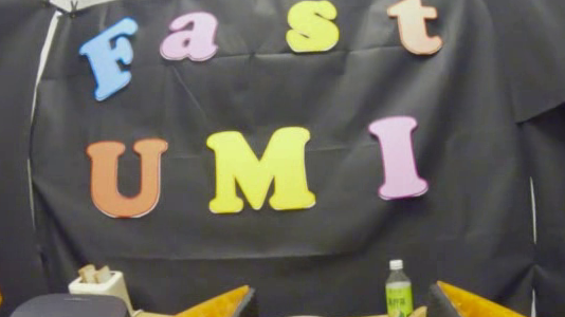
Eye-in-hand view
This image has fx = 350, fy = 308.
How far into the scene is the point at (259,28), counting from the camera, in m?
1.240m
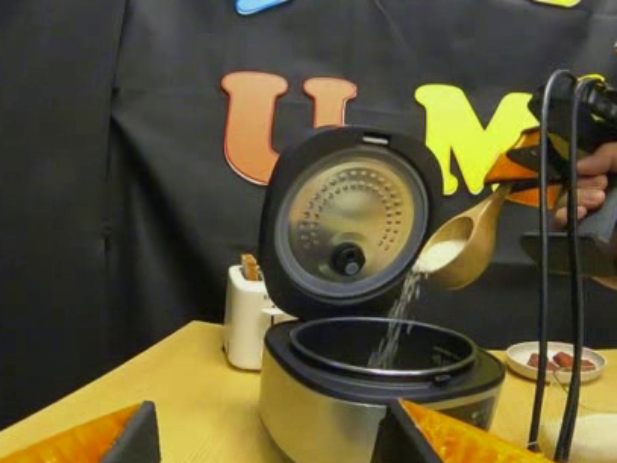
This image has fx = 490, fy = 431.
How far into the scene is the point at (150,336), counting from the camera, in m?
1.022m
